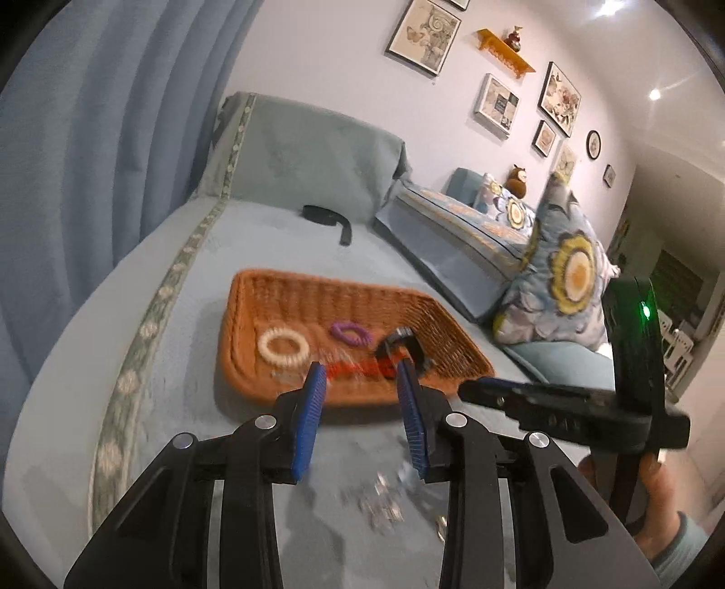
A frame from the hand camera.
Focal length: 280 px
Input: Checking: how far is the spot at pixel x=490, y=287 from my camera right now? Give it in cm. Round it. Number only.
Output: 61
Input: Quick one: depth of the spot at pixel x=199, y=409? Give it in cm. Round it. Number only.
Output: 21
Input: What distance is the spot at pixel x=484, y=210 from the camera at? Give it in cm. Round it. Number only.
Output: 124
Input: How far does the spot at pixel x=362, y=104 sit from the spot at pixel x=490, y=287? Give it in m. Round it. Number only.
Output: 1.04
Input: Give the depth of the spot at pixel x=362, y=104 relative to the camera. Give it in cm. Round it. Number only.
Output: 107
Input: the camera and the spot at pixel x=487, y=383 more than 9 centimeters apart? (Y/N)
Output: Y
